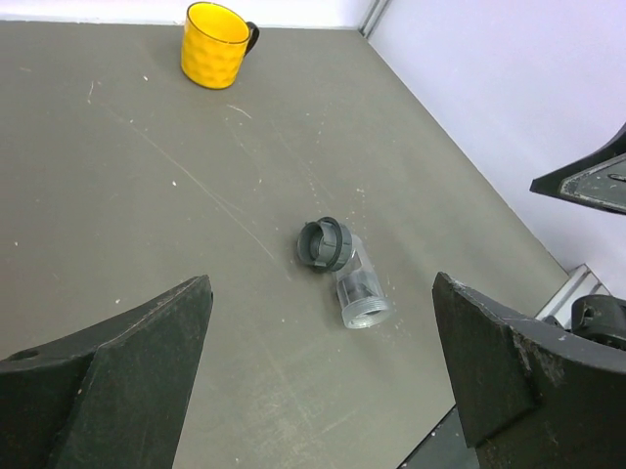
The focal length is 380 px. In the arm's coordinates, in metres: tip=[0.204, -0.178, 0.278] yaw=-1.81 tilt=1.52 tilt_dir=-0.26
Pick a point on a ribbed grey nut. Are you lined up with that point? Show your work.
Ribbed grey nut: at (325, 239)
Where the gripper would land, going straight down: (204, 415)
Gap right in the picture ~ 0.092 m
Gap up in the picture ~ 0.182 m
Picture right, in the arm's axes = (cos(yaw), sin(yaw)) = (cos(-1.81), sin(-1.81)) = (-0.237, -0.972)
Picture up, in the arm's axes = (-sin(yaw), cos(yaw)) = (0.972, -0.237)
Move = gap right * picture right + gap up * picture up = 0.092 * (-0.237, -0.972) + 0.182 * (0.972, -0.237) = (0.155, -0.133) m
Goal = tip + move = (0.204, -0.178) + (0.155, -0.133) = (0.359, -0.311) m
Distance to move = sqrt(0.155**2 + (-0.133)**2) = 0.204 m
Lined up (within 0.02 m)? 0.204 >= 0.02, so no
